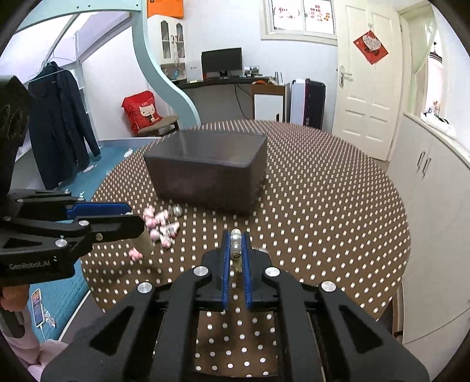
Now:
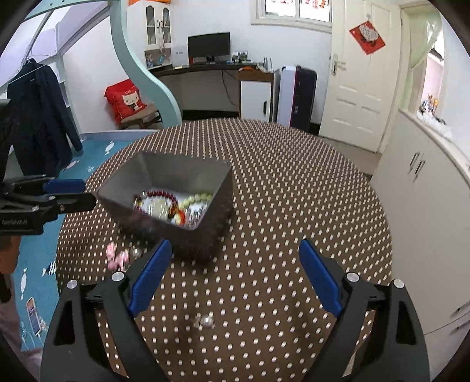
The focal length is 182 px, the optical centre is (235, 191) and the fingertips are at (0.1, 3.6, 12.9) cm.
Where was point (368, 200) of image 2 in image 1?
[387, 189]
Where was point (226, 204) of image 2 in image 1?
[261, 171]
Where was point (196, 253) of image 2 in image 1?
[238, 209]
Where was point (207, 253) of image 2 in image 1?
[248, 208]
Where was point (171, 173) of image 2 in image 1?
[208, 147]
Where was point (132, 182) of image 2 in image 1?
[171, 155]
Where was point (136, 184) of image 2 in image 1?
[175, 157]
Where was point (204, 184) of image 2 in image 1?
[241, 153]
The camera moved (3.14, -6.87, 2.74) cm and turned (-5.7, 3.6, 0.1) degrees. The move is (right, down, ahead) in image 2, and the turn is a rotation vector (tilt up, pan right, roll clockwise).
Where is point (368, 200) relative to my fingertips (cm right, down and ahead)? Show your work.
Match in image 1: (387, 189)
Lens distortion: too large to triangulate
Depth ≈ 24.2 cm
Right of the camera ≈ 22.2 cm
Down from the camera ≈ 1.5 cm
Offset = (right, down, depth) - fingertips = (22.2, 1.5, 24.2) - (0.1, 3.6, 12.9) = (22.1, -2.1, 11.3) cm
Is that point where the fingertips would close? no
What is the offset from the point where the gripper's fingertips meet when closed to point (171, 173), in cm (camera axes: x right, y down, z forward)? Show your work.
Match in image 1: (208, 147)
Lens distortion: small
With the camera's turn undone = (208, 147) rotated by (5.7, -3.6, -0.1) degrees = (195, 127)
Shift in y = 127 - 173 = -46 px
Pixels from centre = 127 - 191 = -64 px
Depth = (focal length · move down - pixels from centre · move ahead) / shift = (182 · (-6.87) - (-64) · 2.74) / (-46) = (-1250.34 - (-175.36)) / (-46) = -1074.98 / (-46) = 23.4 cm
Right of the camera ≈ -8.6 cm
Down from the camera ≈ -2.5 cm
Offset = (right, down, depth) - fingertips = (-8.6, -2.5, 23.4) - (0.1, 3.6, 12.9) = (-8.7, -6.1, 10.5) cm
Is that point where the fingertips would close? no
